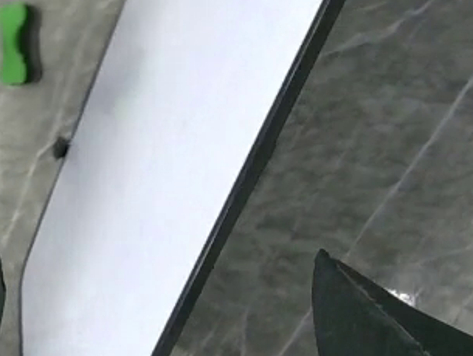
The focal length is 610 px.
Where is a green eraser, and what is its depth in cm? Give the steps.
Pixel: (17, 19)
Opposite edges: (16, 2), (19, 84)
Apparent size = sqrt((19 - 16)^2 + (84 - 2)^2) = 82 px
Actual size ≈ 7.5 cm
Depth = focal length * actual size / apparent size = 610 * 7.5 / 82 = 55.8 cm
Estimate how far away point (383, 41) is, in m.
0.39
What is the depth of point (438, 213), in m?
0.37
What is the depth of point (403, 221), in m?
0.38
